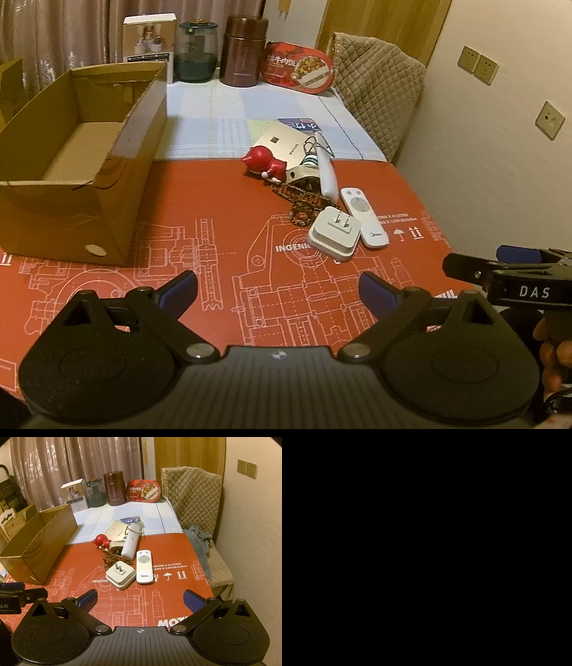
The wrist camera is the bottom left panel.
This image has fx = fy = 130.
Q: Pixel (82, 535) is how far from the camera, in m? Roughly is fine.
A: Around 0.52 m.
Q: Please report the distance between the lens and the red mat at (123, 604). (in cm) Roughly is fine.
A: Somewhere near 29 cm.
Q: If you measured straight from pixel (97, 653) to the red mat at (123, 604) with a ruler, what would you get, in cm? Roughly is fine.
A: They're about 26 cm apart.
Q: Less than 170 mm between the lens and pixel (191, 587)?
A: nope
